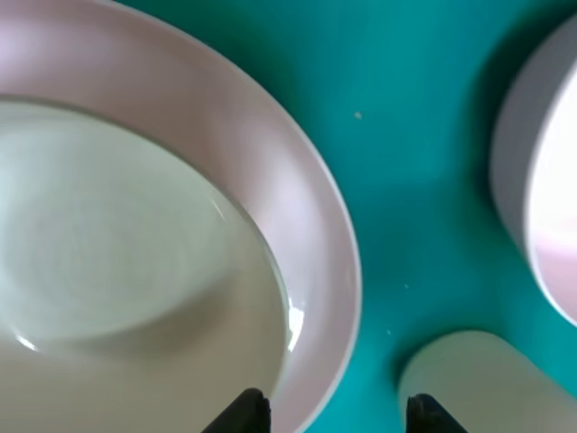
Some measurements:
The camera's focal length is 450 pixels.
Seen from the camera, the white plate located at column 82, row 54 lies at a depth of 12.9 centimeters.
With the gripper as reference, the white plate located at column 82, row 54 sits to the left.
